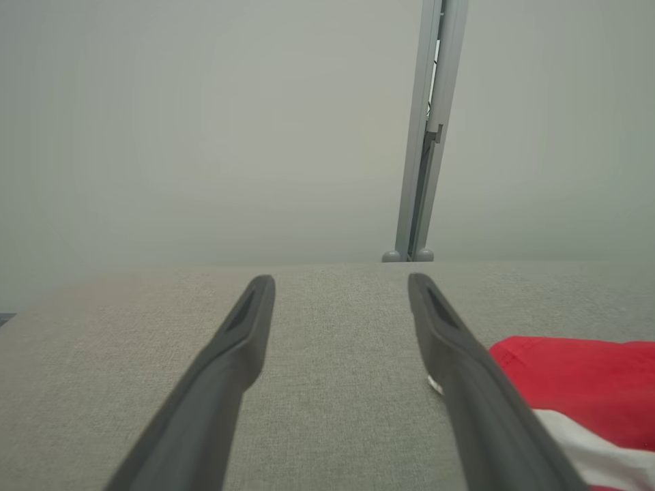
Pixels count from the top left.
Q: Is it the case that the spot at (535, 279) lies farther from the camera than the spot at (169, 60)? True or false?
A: false
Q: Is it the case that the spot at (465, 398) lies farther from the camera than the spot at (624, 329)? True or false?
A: false
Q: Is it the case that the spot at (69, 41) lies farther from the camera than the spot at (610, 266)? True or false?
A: true
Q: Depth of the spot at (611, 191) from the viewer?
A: The depth at the spot at (611, 191) is 67.0 centimetres.
